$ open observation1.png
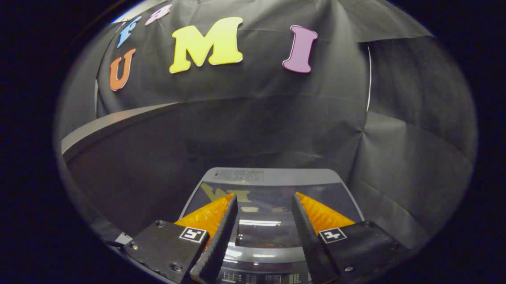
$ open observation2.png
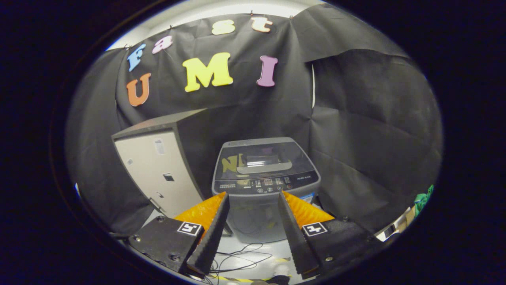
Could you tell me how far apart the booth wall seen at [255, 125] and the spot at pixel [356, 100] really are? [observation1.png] 45.1 centimeters
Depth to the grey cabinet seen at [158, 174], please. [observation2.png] 33.5 centimeters
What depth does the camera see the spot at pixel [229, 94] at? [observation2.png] 78.3 centimeters
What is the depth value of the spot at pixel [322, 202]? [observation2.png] 77.6 centimeters
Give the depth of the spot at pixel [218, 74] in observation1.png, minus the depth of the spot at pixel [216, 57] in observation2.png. -14.1 centimeters
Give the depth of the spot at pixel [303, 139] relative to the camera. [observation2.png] 90.4 centimeters
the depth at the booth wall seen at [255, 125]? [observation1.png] 59.5 centimeters
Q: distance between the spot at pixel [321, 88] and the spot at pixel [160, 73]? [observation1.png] 74.0 centimeters
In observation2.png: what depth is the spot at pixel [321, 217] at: 8.0 centimeters
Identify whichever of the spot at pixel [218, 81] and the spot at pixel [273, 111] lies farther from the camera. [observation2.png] the spot at pixel [273, 111]
